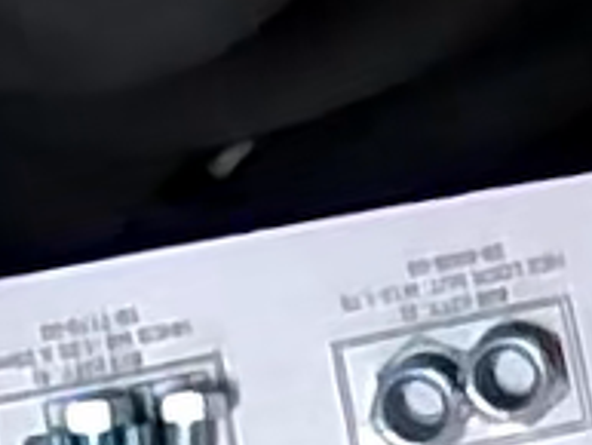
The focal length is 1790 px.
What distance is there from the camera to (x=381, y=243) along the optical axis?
369 mm

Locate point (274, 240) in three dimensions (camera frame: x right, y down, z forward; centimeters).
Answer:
(-0.4, 0.4, 37.2)

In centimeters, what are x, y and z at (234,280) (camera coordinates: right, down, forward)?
(-1.2, 1.2, 37.0)

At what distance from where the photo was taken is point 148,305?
0.371 metres

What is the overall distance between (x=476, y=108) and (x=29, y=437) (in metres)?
0.140

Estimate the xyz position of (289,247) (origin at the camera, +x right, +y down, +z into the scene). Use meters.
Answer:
(-0.001, 0.005, 0.370)

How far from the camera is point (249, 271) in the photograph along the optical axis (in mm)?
370

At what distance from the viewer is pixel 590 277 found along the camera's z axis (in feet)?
1.187

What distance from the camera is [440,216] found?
369 mm

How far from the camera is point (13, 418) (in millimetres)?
370

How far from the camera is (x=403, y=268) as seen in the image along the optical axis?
36.7 centimetres

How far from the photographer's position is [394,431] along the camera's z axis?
0.359m

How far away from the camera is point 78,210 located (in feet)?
1.389
